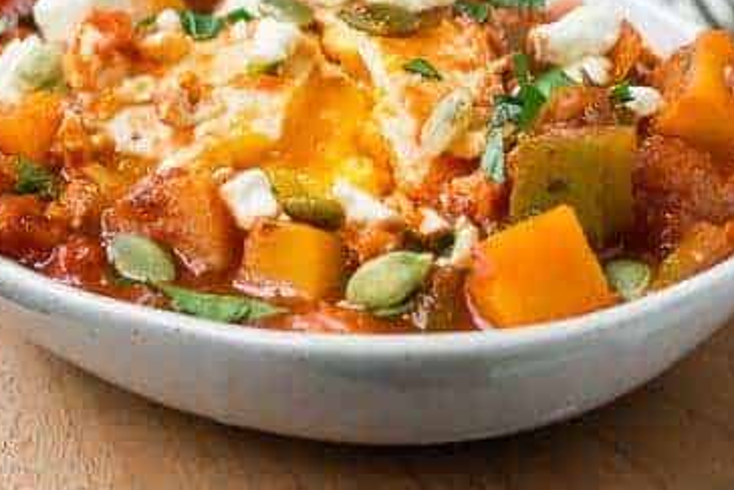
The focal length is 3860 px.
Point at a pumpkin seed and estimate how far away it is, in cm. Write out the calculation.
Location: (388, 281)
Endpoints: (347, 301), (432, 259)
Size in the image = sqrt((432 - 347)**2 + (301 - 259)**2) = 95 px
Real size ~ 1.5 cm
Distance from the camera = focal length * real size / size in the image = 3860 * 1.5 / 95 = 60.9 cm
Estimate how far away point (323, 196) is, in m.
0.623
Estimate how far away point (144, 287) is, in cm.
61.8
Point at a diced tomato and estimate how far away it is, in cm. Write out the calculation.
Location: (180, 218)
Endpoints: (124, 196), (238, 245)
Size in the image = sqrt((238 - 124)**2 + (245 - 196)**2) = 124 px
Real size ~ 2.0 cm
Distance from the camera = focal length * real size / size in the image = 3860 * 2.0 / 124 = 62.3 cm
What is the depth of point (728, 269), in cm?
59.9
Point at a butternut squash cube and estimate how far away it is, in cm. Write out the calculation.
Location: (537, 273)
Endpoints: (468, 287), (597, 261)
Size in the image = sqrt((597 - 468)**2 + (287 - 261)**2) = 132 px
Real size ~ 2.0 cm
Distance from the camera = focal length * real size / size in the image = 3860 * 2.0 / 132 = 58.5 cm
